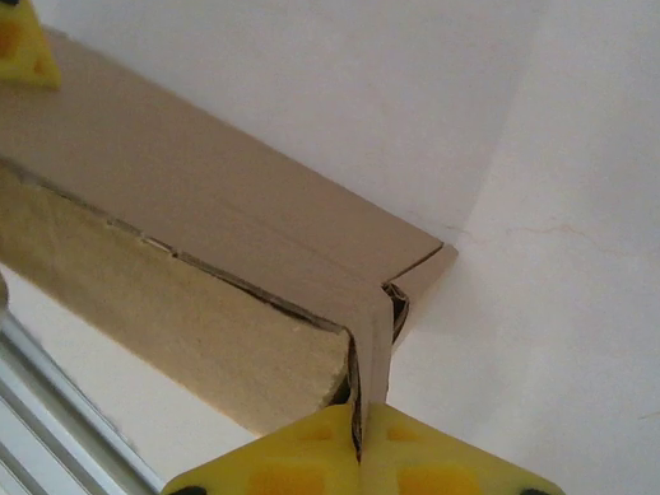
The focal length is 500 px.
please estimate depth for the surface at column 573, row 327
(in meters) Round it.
0.25 m
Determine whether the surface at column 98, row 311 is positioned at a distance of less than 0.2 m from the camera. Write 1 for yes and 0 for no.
1
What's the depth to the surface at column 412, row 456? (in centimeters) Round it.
7 cm
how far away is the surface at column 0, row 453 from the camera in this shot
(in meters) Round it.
0.33 m
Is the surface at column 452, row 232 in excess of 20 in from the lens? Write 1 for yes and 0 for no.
0
